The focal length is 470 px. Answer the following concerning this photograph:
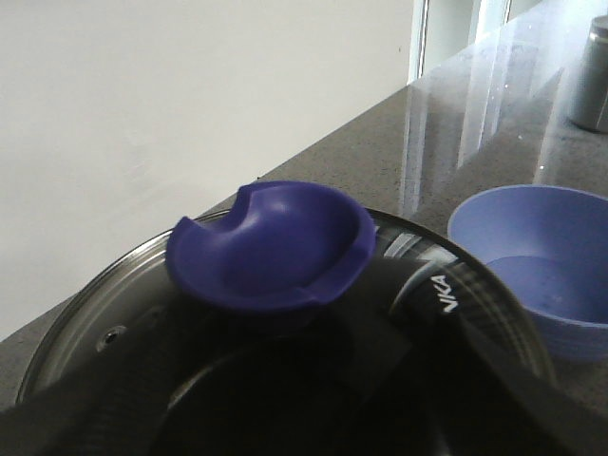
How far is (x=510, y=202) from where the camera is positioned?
15.20 inches

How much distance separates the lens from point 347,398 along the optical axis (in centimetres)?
14.0

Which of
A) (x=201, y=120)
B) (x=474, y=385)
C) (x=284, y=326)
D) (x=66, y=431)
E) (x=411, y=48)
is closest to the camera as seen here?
(x=66, y=431)

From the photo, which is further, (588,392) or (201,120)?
(201,120)

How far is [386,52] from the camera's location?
0.697 meters

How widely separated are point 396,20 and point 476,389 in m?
0.691

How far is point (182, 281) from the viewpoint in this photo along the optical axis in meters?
0.126

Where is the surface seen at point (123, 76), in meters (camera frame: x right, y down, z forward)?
(-0.145, -0.106, 0.378)

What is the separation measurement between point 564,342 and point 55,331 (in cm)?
27.8

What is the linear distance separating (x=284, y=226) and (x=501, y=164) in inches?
18.63

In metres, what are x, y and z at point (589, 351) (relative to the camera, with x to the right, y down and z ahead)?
(0.176, 0.088, 0.292)

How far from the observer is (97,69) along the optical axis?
1.177ft

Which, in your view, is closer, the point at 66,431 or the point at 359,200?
the point at 66,431

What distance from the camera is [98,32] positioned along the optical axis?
13.84 inches

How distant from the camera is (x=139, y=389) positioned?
8.1cm

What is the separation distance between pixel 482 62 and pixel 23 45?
76.5 centimetres

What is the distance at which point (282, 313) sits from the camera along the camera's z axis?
11.9 centimetres

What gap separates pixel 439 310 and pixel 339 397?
0.156 feet

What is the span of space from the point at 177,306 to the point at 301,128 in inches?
17.26

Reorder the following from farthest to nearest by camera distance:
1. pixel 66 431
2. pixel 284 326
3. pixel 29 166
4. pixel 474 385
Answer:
pixel 29 166
pixel 284 326
pixel 474 385
pixel 66 431

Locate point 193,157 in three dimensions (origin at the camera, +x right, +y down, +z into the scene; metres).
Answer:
(-0.109, -0.051, 0.460)

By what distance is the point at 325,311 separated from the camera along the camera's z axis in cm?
15.8

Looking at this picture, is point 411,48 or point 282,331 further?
point 411,48
